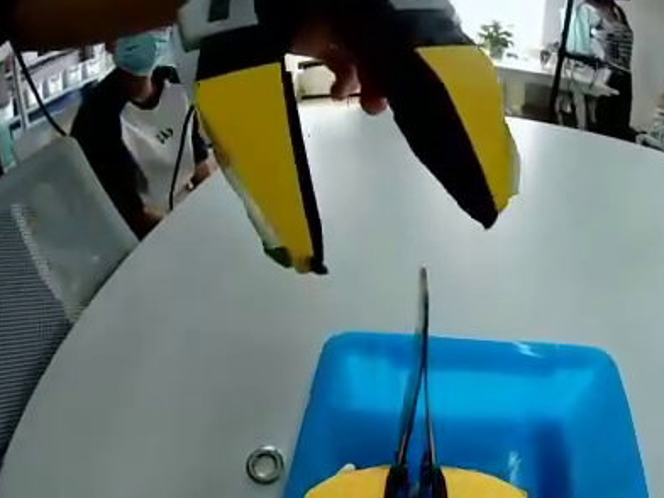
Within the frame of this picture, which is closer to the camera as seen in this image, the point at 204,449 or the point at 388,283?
the point at 204,449

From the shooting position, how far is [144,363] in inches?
8.38

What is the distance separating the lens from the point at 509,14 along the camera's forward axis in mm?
2618

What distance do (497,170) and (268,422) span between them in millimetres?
159

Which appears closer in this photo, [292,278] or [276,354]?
[276,354]

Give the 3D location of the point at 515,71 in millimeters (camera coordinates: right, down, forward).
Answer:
(963, -1070, 1690)

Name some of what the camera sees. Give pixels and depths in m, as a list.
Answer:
- tweezers (420, 368): 0.134 m

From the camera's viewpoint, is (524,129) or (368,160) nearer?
(368,160)

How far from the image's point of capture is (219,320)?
0.236m

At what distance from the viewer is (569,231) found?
0.905 ft

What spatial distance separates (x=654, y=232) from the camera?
0.870 feet

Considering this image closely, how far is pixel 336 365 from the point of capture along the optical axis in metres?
0.132

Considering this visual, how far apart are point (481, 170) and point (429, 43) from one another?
38 mm

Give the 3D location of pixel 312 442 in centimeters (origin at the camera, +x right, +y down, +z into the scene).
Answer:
(-0.9, 6.5, 11.1)

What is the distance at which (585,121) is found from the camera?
167.1 centimetres

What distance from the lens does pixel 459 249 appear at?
10.50 inches

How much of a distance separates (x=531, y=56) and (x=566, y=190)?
9.962 feet

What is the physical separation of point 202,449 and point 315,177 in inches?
12.53
